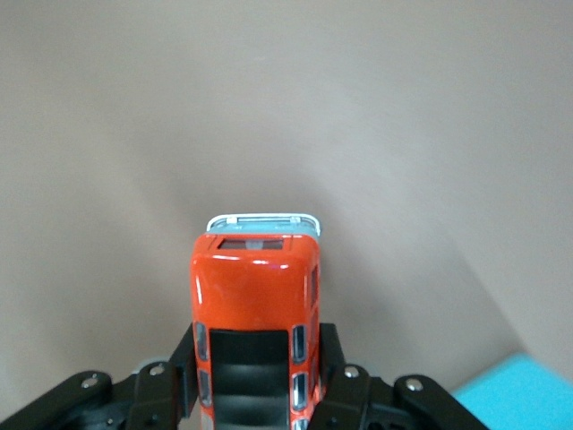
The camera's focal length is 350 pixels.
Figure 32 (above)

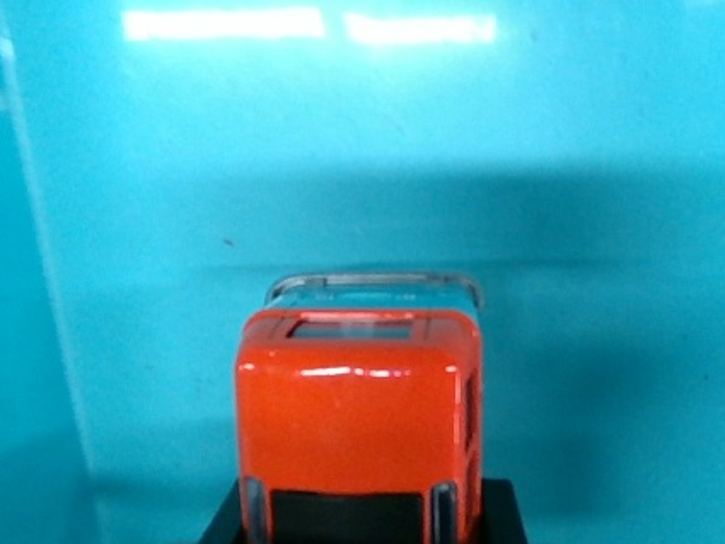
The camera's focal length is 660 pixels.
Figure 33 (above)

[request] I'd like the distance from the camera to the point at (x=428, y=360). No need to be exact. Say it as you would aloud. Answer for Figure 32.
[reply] two hundred eighty-seven millimetres
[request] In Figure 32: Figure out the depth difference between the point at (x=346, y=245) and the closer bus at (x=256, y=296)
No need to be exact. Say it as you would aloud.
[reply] one hundred seventy-three millimetres
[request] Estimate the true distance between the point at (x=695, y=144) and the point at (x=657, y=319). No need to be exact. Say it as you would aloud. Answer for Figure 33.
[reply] fifty-two millimetres
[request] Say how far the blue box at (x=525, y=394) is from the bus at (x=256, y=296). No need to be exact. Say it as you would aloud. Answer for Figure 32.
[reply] two hundred eighty-five millimetres
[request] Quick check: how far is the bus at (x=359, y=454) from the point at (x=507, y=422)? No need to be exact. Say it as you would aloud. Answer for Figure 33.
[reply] ninety-five millimetres
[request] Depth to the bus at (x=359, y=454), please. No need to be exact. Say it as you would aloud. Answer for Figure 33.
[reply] one hundred eighteen millimetres
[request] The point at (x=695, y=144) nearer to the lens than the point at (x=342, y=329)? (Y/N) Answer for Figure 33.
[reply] N
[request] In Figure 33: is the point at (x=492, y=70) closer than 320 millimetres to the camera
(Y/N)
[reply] Y
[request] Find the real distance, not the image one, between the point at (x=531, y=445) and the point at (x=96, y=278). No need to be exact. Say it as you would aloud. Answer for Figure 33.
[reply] one hundred forty millimetres
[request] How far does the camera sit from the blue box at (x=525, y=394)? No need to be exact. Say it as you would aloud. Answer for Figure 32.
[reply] two hundred seventy-eight millimetres
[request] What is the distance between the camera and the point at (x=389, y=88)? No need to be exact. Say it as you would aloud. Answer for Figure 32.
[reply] two hundred seventy-four millimetres
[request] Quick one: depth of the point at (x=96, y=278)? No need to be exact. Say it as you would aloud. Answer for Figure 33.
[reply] two hundred millimetres
